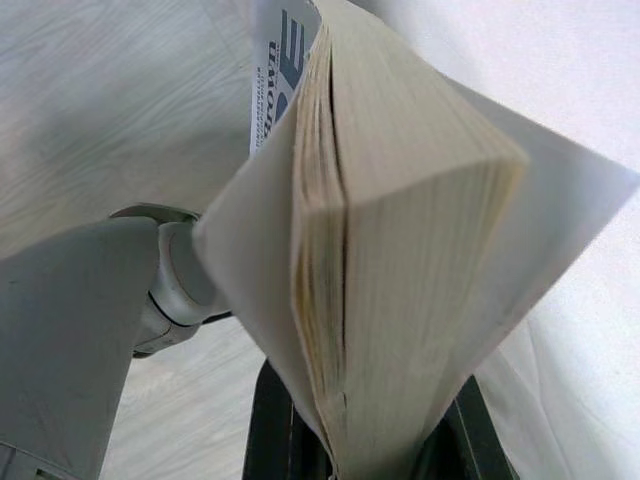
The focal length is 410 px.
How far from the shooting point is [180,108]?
23.37 inches

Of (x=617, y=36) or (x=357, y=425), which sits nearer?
(x=357, y=425)

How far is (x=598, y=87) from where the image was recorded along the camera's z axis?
0.156 metres

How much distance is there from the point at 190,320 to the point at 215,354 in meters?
0.382

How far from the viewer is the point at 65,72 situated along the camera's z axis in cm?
58.1

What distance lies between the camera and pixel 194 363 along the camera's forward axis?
2.282 ft

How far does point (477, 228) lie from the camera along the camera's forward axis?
0.059 m

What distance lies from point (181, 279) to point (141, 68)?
403 mm

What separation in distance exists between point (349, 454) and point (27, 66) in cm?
71.5

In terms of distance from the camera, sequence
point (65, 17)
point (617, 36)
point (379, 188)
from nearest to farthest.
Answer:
point (379, 188), point (617, 36), point (65, 17)

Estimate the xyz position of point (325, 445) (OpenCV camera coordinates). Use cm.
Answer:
(0.1, 3.3, 6.3)

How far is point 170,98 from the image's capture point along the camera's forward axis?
591 mm

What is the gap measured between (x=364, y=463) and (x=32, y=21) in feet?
2.385

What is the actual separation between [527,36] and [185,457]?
817 mm

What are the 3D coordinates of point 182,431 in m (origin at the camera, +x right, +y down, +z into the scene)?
(-0.244, 0.355, 0.724)

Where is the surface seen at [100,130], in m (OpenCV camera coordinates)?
(-0.320, -0.149, 0.595)

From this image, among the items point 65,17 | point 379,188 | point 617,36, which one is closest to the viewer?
point 379,188

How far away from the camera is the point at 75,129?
59.4 centimetres

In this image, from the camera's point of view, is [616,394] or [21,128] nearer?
[616,394]

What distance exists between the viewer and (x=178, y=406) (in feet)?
2.339

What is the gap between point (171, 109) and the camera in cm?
59.4

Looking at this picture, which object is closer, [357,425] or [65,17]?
[357,425]

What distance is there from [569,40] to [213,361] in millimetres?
674
